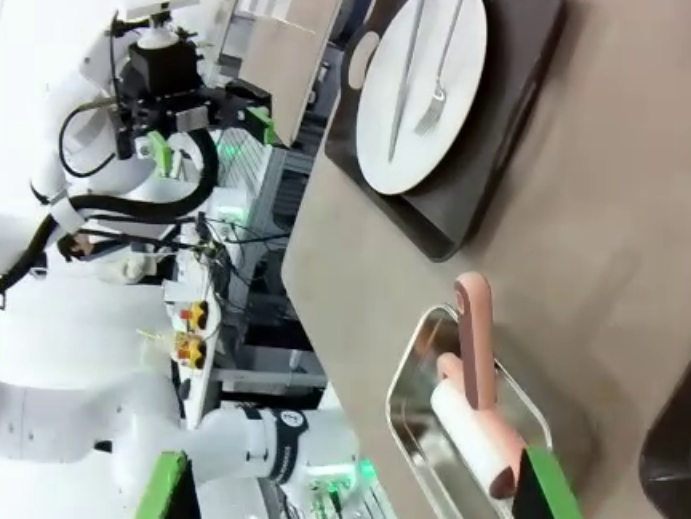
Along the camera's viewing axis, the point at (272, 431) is 33.8 in out.
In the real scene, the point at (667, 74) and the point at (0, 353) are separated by 153.9 in, point to point.
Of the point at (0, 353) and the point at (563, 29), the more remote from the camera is the point at (0, 353).
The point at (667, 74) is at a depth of 13.6 in.
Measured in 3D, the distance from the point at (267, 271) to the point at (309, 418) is 40.8 in.
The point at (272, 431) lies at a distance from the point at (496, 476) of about 21.6 in.
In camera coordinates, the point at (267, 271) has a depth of 74.7 in.
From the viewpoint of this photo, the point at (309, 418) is 35.5 in away.
